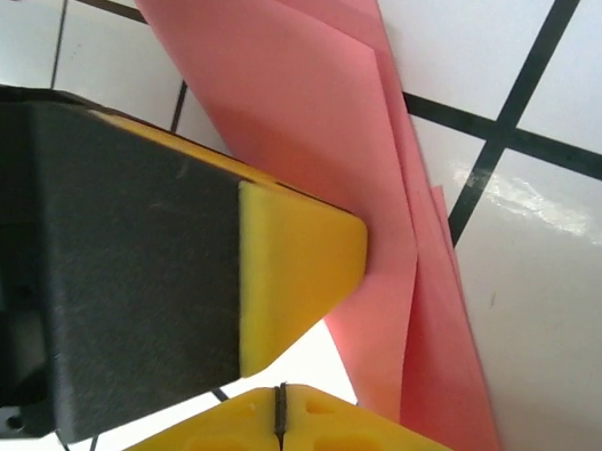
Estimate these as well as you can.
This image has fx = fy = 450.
Aiming the end effector at the paper at pixel [280, 51] requires, in the camera image, a move up.
The approach depth from the fingertips to the paper at pixel [280, 51] is about 0.06 m.
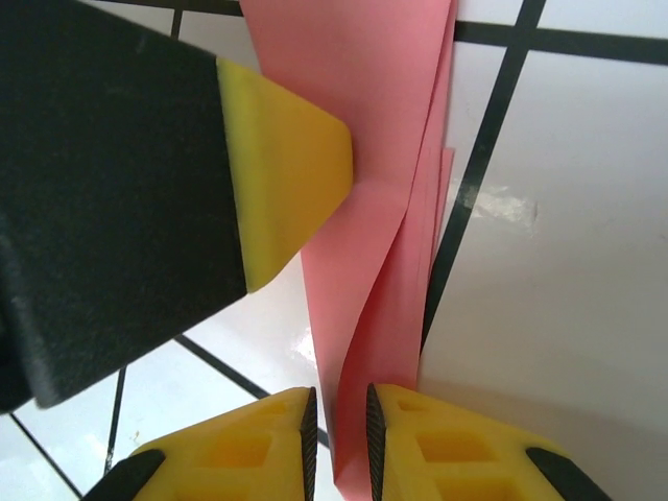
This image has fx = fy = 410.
Aiming the end effector at the paper at pixel [370, 60] requires, in the camera image, a move up.
The approach depth from the fingertips to the paper at pixel [370, 60] is about 0.03 m.
